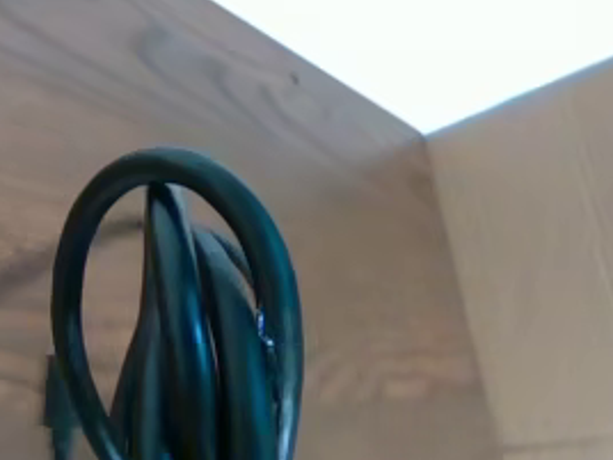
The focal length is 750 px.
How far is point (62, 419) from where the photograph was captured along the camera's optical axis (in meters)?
0.38

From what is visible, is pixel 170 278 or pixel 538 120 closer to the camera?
pixel 170 278

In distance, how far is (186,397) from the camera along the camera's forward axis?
7.8 centimetres

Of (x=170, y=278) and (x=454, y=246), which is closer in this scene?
(x=170, y=278)

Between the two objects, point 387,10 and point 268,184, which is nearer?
point 268,184

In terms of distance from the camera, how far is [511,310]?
0.95 metres

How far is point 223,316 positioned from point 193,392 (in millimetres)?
10

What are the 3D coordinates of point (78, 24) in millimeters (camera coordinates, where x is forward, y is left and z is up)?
(490, 155, 140)

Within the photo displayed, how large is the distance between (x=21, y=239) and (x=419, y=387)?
500mm

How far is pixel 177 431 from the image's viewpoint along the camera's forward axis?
0.08 metres

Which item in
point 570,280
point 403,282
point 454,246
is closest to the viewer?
point 403,282

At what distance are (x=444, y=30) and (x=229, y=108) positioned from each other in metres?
0.30

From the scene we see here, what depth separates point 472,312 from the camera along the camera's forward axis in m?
0.97

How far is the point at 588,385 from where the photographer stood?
0.89 meters

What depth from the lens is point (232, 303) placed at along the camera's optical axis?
0.09 meters

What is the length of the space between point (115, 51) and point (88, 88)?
0.166ft

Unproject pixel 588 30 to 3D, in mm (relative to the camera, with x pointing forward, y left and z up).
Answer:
(892, -318, 227)

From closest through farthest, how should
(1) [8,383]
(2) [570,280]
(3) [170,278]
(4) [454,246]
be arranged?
(3) [170,278]
(1) [8,383]
(2) [570,280]
(4) [454,246]

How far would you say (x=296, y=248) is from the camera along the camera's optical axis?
65.0cm

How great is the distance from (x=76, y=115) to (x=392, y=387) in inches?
16.43

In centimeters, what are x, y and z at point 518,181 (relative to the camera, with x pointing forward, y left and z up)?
(97.9, -26.3, 6.0)

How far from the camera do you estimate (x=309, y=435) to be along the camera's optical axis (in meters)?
0.58
